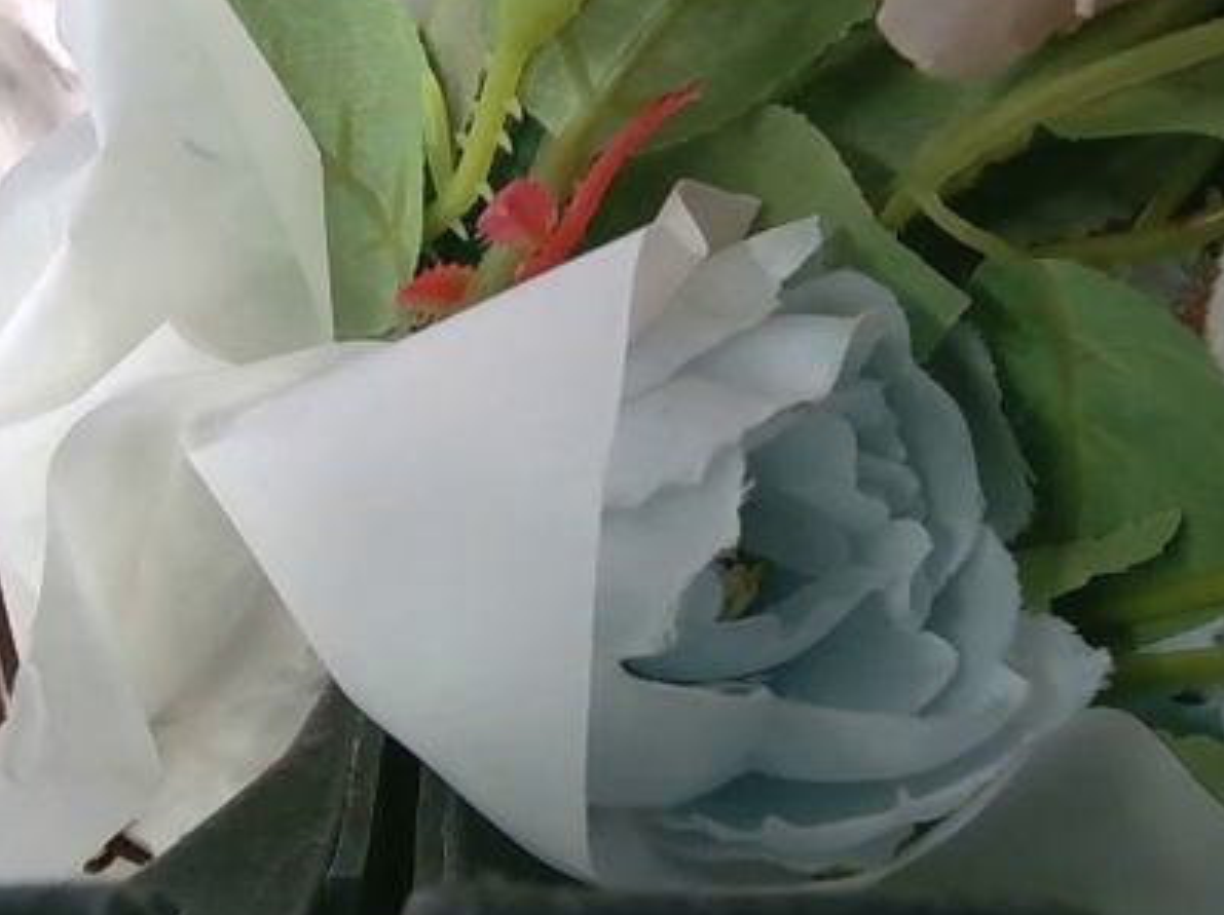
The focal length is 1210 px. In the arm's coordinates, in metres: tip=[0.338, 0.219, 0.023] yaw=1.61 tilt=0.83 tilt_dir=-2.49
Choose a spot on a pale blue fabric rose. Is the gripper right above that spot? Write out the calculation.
Pale blue fabric rose: pixel (824, 673)
Spot straight below the gripper: (487, 647)
Offset right in the image ≈ 0.058 m
Offset up in the image ≈ 0.021 m (as if seen from straight overhead; perspective puts the point's pixel below the landing spot)
Image right, in the arm's axes = (cos(yaw), sin(yaw)) = (cos(1.61), sin(1.61)) = (-0.039, 0.999)
Image up, in the arm's axes = (-sin(yaw), cos(yaw)) = (-0.999, -0.039)
Move = offset right × image right + offset up × image up = 0.058 × (-0.039, 0.999) + 0.021 × (-0.999, -0.039) = (-0.023, 0.057) m
Target = tip + move = (0.338, 0.219) + (-0.023, 0.057) = (0.315, 0.276) m
Length of the move = √((-0.023)² + 0.057²) = 0.061 m
Lined up (within 0.02 m)? 0.061 ≥ 0.02, so no
